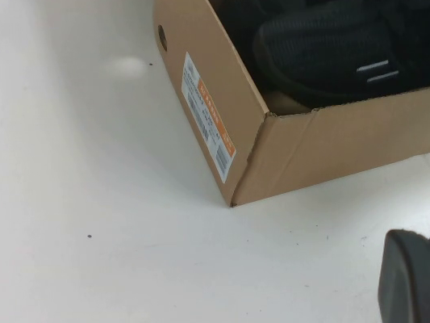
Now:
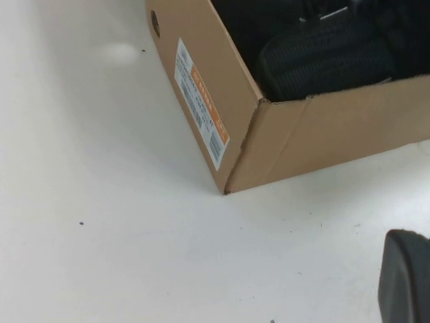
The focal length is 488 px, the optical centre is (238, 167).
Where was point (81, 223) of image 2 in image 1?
[89, 235]
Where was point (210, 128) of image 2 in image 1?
[216, 141]
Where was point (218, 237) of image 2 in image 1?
[224, 250]
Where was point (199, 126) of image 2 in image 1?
[206, 139]
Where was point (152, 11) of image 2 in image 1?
[159, 26]
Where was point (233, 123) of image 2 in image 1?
[240, 137]
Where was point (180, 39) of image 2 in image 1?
[187, 54]
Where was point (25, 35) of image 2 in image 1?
[35, 50]
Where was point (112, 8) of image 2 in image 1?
[120, 23]
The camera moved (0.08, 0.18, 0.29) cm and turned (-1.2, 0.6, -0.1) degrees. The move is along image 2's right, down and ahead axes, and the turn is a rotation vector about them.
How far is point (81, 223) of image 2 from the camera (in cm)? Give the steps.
In image 1: (89, 235)
Lens distortion: small
Corrected for the turn = (89, 235) rotated by (1.2, -0.6, 0.1) degrees = (84, 225)
Parallax in x = 84 - 81 = 3 px, too small to triangulate
Depth ≈ 37.7 cm
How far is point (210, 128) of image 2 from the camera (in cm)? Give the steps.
In image 1: (216, 141)
Lens distortion: small
Corrected for the turn = (216, 141) rotated by (1.2, -0.6, 0.1) degrees = (211, 131)
Parallax in y = 131 - 128 = 3 px, too small to triangulate
Depth ≈ 39.7 cm
